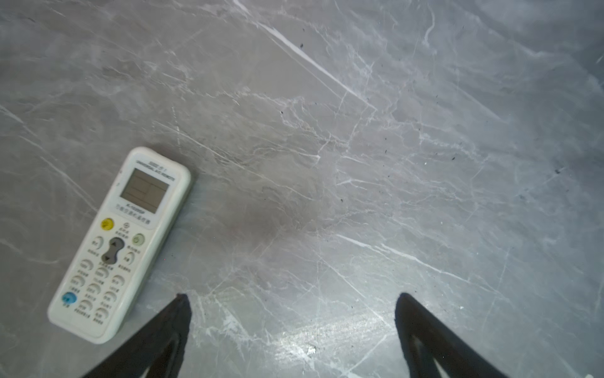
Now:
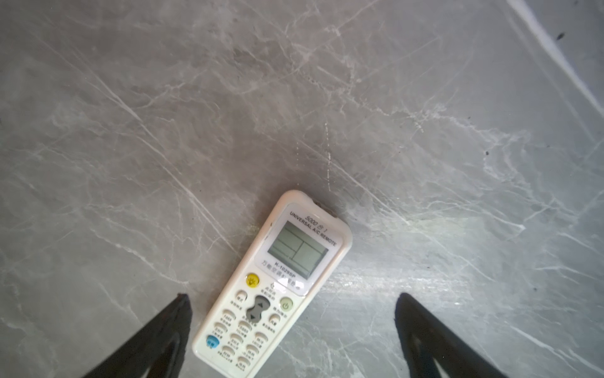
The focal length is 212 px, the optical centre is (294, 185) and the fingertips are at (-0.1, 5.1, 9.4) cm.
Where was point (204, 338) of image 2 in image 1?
[61, 296]
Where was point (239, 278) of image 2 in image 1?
[95, 226]
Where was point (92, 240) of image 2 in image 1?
out of view
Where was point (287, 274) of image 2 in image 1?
[137, 212]
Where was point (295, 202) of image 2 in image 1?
[139, 152]
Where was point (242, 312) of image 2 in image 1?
[98, 258]
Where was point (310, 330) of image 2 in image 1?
[179, 282]
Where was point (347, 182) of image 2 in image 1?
[193, 145]
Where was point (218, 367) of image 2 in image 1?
[75, 328]
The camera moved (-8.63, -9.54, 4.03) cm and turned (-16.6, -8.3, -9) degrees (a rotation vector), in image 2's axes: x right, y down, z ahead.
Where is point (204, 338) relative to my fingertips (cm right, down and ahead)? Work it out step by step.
In image 1: (61, 296)
Lens distortion: small
Corrected for the turn = (61, 296) rotated by (16.6, 8.3, 9) degrees = (126, 190)
Shift in y = 190 - 338 = -148 px
Pixels from centre = 190 - 185 = 5 px
Depth = (focal length × move down - pixels from centre × move ahead) / shift = (212 × (-9.54) - 5 × 4.03) / (-148) = (-2022.48 - 20.15) / (-148) = -2042.63 / (-148) = 13.8 cm
Right of the camera ≈ -5.8 cm
Down from the camera ≈ 9.3 cm
From the fingertips = (right, down, depth) - fingertips = (-5.8, 9.3, 13.8) - (-0.1, 5.1, 9.4) = (-5.7, 4.2, 4.4) cm
If I closed now, would that point be between the fingertips? no
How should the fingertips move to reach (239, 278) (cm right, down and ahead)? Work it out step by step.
In image 1: (95, 226)
Lens distortion: small
Corrected for the turn = (95, 226) rotated by (16.6, 8.3, 9) degrees = (146, 137)
Shift in y = 137 - 278 = -141 px
Pixels from centre = 137 - 185 = -48 px
Depth = (focal length × move down - pixels from centre × move ahead) / shift = (212 × (-9.54) - (-48) × 4.03) / (-141) = (-2022.48 - (-193.44)) / (-141) = -1829.04 / (-141) = 13.0 cm
Right of the camera ≈ -3.4 cm
Down from the camera ≈ 5.4 cm
From the fingertips = (right, down, depth) - fingertips = (-3.4, 5.4, 13.0) - (-0.1, 5.1, 9.4) = (-3.3, 0.3, 3.6) cm
If I closed now, would that point be between the fingertips? no
